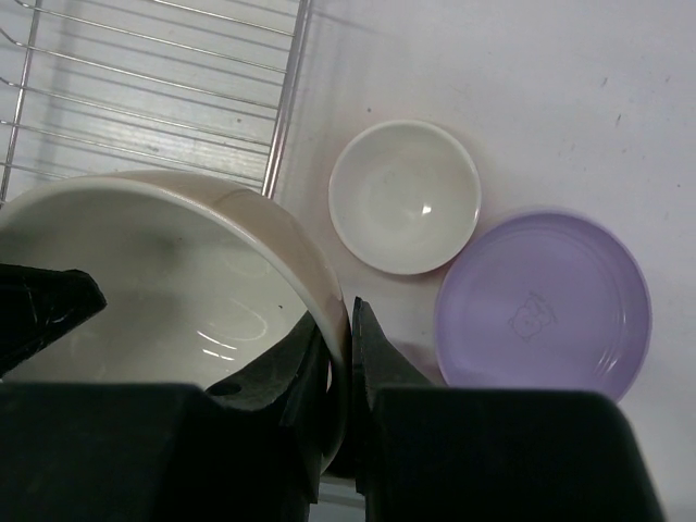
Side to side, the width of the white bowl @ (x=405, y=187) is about 11.7 centimetres.
